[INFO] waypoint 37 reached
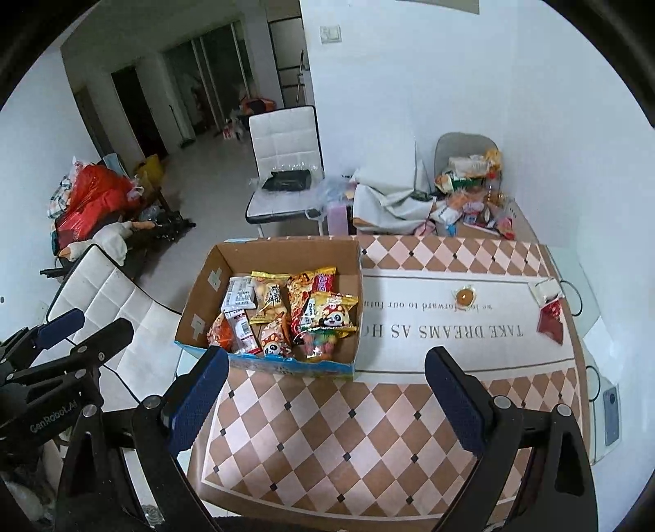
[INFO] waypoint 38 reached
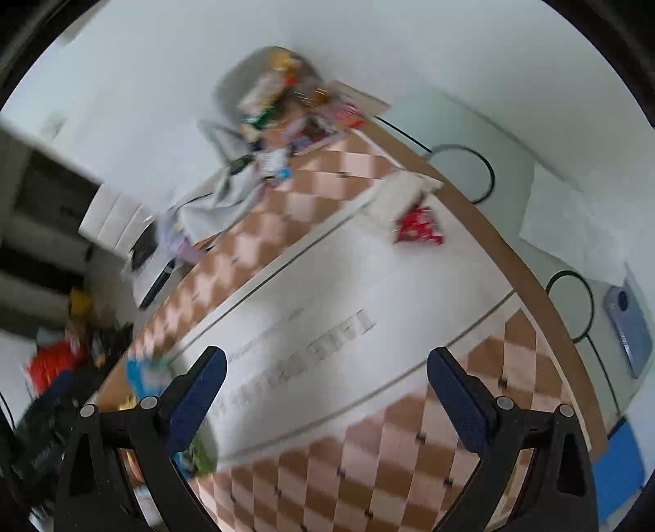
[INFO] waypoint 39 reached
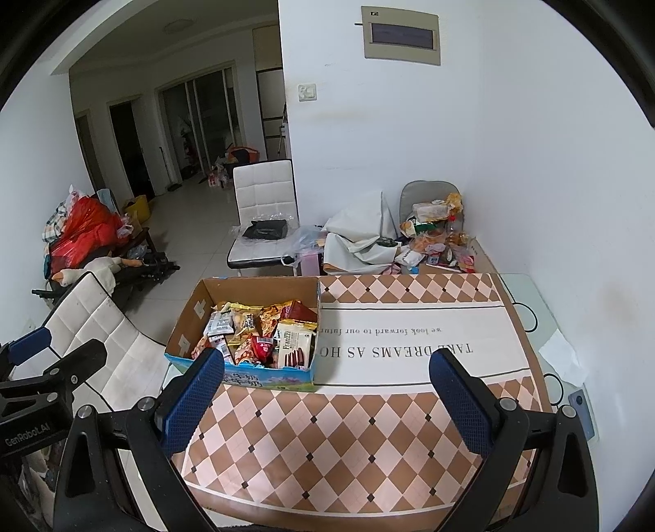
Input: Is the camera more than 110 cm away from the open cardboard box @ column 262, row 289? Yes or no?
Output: no
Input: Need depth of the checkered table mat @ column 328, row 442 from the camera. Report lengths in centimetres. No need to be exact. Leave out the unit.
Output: 41
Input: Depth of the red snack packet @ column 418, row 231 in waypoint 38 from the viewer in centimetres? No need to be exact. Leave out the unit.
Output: 29
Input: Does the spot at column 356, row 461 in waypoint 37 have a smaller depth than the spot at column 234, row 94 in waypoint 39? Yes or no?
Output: yes
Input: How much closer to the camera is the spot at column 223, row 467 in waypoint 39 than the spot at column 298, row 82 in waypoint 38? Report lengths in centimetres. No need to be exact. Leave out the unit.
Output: 34
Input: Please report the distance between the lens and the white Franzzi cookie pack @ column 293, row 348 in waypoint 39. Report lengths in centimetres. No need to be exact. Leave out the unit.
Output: 48
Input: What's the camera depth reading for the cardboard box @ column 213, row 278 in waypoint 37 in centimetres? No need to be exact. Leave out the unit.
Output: 54
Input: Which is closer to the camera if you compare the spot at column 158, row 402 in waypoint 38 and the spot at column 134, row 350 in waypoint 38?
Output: spot at column 158, row 402 in waypoint 38
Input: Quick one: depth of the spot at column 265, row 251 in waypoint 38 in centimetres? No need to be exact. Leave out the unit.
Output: 40
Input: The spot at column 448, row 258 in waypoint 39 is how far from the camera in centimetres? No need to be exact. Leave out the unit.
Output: 119
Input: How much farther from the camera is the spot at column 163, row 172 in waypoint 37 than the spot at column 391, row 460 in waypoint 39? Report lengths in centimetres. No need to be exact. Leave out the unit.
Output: 258
